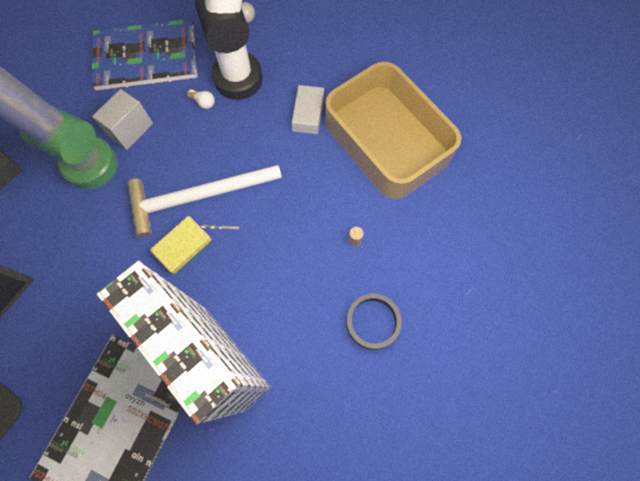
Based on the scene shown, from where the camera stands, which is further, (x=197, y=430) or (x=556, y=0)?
(x=556, y=0)

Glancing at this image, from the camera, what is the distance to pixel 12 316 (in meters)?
0.78

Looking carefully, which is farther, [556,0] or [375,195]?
[556,0]

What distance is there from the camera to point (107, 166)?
2.747ft

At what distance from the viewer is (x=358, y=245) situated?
81.0 cm

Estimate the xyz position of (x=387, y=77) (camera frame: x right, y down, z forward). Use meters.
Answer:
(0.133, -0.325, 0.892)

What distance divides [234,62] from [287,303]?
461 mm

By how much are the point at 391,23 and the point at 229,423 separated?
86.6cm

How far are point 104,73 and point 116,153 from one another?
18.5 cm

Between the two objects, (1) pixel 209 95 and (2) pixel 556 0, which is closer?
(1) pixel 209 95

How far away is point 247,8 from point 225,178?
0.38 metres

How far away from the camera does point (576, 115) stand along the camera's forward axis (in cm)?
90.3

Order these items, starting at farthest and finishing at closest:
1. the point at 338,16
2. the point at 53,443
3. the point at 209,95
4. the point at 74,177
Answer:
the point at 338,16, the point at 209,95, the point at 74,177, the point at 53,443

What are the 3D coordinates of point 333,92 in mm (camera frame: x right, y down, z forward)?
(26, -278, 844)

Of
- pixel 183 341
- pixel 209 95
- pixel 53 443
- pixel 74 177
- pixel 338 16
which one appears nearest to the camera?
pixel 183 341

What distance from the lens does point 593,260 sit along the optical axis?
0.81 meters

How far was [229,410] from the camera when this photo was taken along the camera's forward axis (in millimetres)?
560

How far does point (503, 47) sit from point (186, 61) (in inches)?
26.51

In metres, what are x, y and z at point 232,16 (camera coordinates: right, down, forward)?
(-0.144, -0.370, 0.737)

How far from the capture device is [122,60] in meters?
0.94

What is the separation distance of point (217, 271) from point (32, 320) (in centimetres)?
32.9

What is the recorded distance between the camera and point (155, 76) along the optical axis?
0.92m

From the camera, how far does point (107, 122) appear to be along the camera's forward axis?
2.694ft
